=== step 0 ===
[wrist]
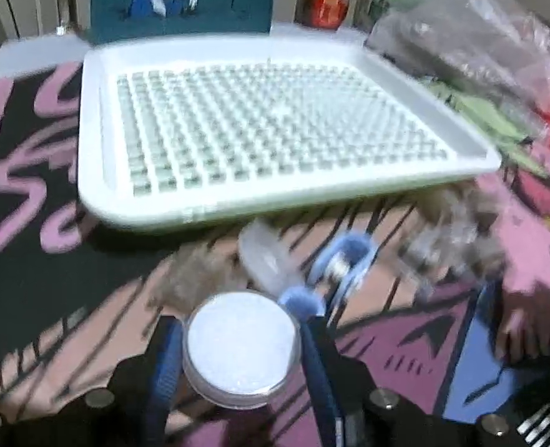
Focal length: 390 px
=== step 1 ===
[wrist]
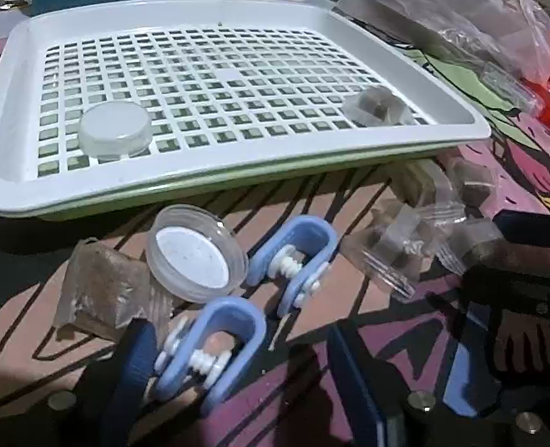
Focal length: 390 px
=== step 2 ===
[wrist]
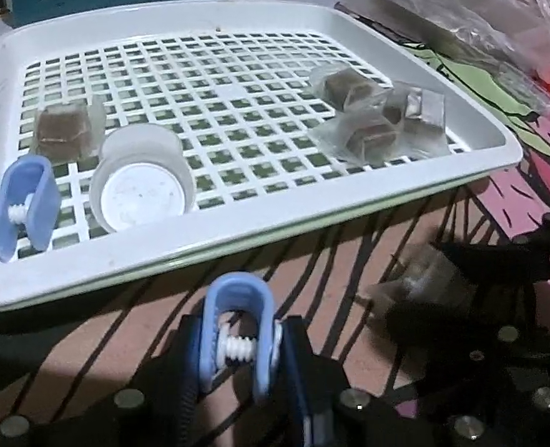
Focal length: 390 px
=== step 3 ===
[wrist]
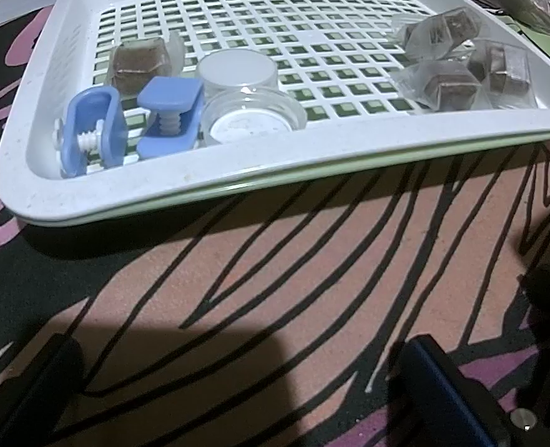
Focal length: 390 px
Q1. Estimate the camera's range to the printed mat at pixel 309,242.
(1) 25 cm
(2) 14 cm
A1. 2

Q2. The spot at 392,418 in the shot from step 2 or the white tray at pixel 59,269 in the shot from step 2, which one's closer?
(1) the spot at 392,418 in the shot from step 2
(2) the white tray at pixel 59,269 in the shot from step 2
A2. 1

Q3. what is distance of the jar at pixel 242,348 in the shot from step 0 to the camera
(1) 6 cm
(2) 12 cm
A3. 2

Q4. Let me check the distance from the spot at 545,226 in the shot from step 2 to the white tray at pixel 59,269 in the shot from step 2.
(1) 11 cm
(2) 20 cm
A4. 2

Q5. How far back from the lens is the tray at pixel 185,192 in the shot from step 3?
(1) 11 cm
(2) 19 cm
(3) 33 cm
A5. 1

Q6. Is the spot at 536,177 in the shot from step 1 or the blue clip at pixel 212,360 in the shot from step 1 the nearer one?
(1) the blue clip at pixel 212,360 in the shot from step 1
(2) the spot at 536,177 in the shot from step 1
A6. 1

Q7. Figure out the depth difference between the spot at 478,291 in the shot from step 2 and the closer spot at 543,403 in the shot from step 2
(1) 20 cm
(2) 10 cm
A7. 2

